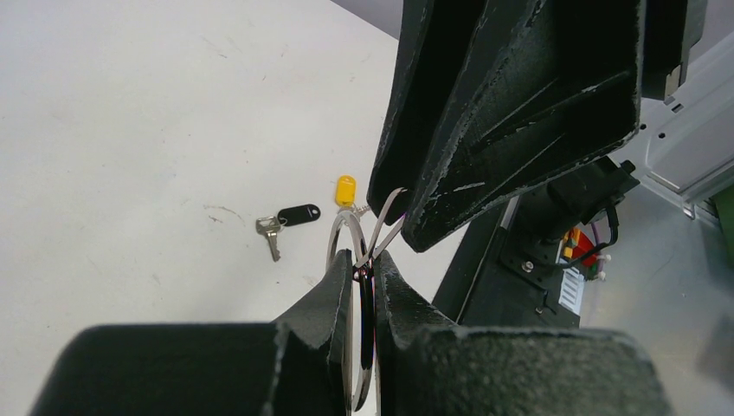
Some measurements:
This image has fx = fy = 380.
Query: I want to know how far the surface at (164,251) is from the camera. [millimetres] No need to be exact. Just the number.
Result: 345
Query: distance the surface at (553,88) and the surface at (164,251)
[millimetres] No need to be exact. Just the number.
Result: 347
Query: I'd like the distance from the camera to the surface at (159,220). [millimetres] No need to be exact. Just the number.
Result: 361
Query: What distance separates the surface at (241,62) from the camera? [millimetres] No need to be exact. Just the number.
Result: 532
Query: Which of these two is further from the camera: the surface at (443,276), the surface at (228,295)?
Result: surface at (443,276)
Query: distance from camera to the surface at (553,88)? [millimetres] No need to be exact. Just the number.
Result: 113
Query: Work out how far the surface at (641,332) is from the camera's viewpoint. [millimetres] No need to be exact. Just the number.
Result: 465
